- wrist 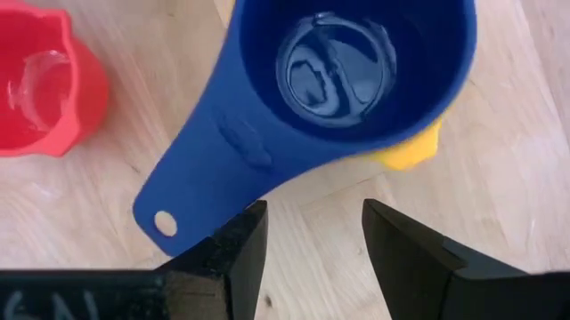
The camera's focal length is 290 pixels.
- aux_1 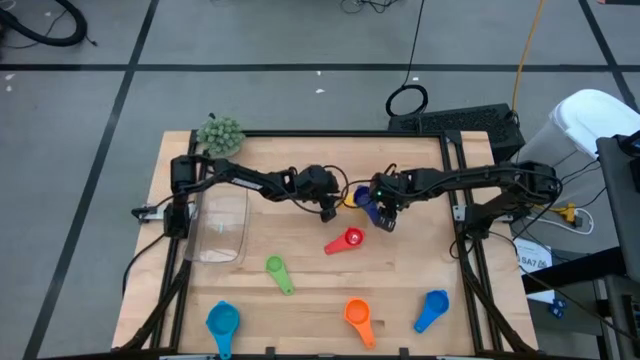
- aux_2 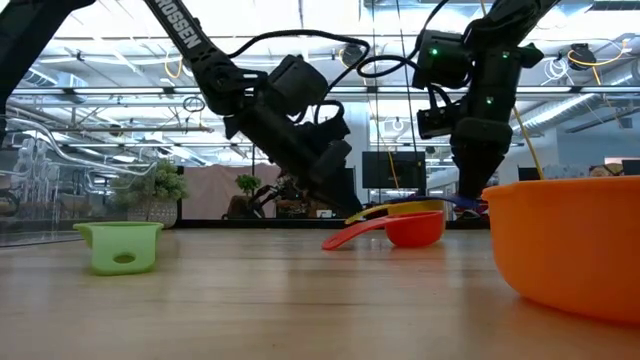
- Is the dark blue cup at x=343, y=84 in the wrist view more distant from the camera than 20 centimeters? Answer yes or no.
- No
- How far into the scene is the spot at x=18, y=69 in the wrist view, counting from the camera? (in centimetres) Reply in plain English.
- Somewhere near 13.0 centimeters.
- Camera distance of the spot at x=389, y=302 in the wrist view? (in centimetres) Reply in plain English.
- The camera is 8.5 centimeters from the spot at x=389, y=302 in the wrist view.
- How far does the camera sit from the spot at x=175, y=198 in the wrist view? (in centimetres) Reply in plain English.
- 9.2 centimeters or so.
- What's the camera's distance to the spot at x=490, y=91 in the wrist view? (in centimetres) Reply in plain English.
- About 14.1 centimeters.
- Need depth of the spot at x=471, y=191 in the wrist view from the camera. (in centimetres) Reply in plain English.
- Estimated at 14.5 centimeters.
